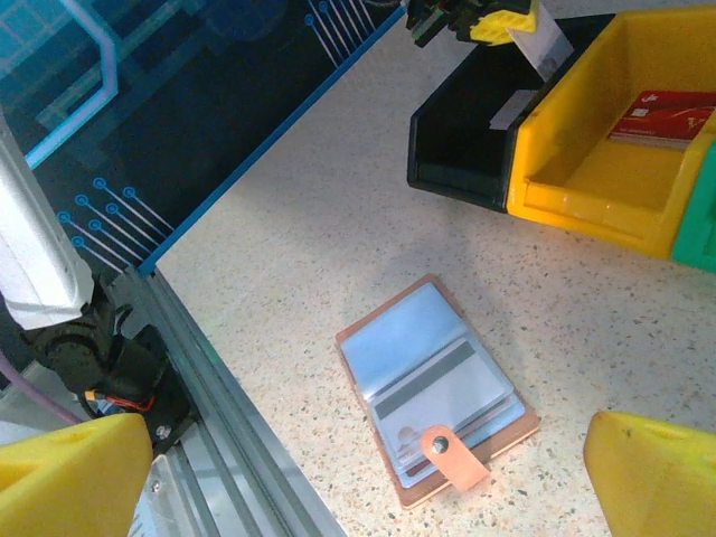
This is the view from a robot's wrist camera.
Which side of the red card at pixel (x=666, y=112) is the midpoint between the whitish credit card at pixel (x=539, y=45) and the red card at pixel (x=666, y=112), left or right?
Answer:
left
Working left-to-right across the frame, which of the red card at pixel (x=666, y=112) and the whitish credit card at pixel (x=539, y=45) gets handled last, the red card at pixel (x=666, y=112) or the whitish credit card at pixel (x=539, y=45)?
Answer:
the red card
